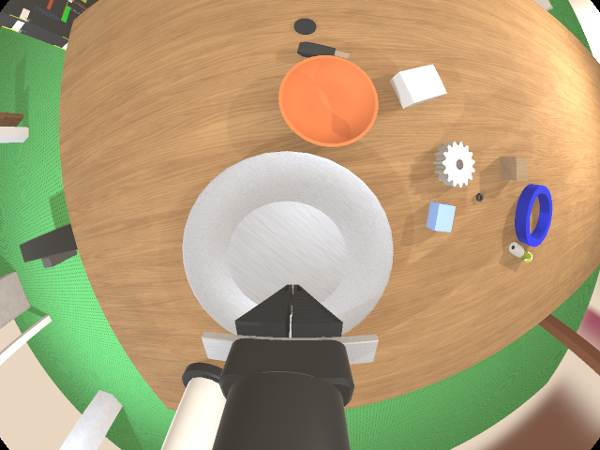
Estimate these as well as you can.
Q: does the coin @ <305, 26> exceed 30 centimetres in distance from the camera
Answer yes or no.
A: no
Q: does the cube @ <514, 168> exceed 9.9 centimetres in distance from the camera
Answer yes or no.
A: yes
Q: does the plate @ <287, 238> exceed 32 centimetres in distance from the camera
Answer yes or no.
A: no
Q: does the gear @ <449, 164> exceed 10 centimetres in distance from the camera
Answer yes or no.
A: yes
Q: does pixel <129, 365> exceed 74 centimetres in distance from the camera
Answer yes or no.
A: yes
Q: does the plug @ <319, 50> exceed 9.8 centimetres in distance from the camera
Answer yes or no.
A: yes
